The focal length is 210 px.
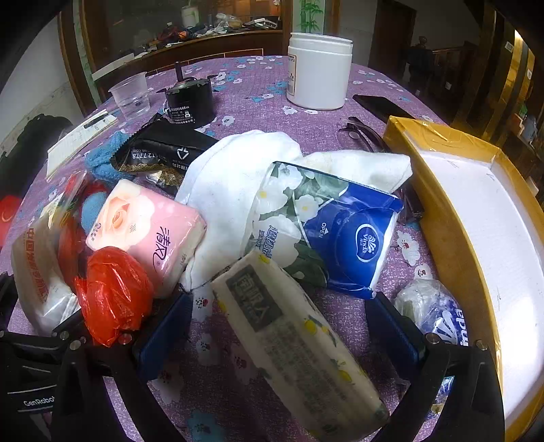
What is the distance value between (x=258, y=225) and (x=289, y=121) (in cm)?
16.0

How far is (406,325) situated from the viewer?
6.6 centimetres

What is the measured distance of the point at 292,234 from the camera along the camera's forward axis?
96 mm

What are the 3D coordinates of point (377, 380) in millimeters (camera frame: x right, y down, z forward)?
(54, 79, 80)

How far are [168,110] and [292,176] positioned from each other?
0.193 m

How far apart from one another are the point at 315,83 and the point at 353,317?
0.793 feet

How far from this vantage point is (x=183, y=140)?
0.131 m

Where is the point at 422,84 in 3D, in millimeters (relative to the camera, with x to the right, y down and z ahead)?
(1334, -1344, 1181)

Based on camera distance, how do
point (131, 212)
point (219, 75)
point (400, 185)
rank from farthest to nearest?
1. point (219, 75)
2. point (400, 185)
3. point (131, 212)

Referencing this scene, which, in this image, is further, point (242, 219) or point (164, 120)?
point (164, 120)

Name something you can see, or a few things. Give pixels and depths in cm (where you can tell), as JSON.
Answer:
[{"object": "white cloth", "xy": [231, 184], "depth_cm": 10.9}, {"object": "long cream tissue pack", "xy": [292, 343]}, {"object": "yellow-rimmed tray", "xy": [452, 204]}]

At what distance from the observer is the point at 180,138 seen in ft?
0.428

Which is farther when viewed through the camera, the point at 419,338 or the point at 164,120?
the point at 164,120

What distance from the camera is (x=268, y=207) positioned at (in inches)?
3.93

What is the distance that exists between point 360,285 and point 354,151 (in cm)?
8.3

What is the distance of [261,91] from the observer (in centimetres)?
26.0

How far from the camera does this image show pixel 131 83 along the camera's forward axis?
8.24 inches

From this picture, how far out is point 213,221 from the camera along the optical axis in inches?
4.33
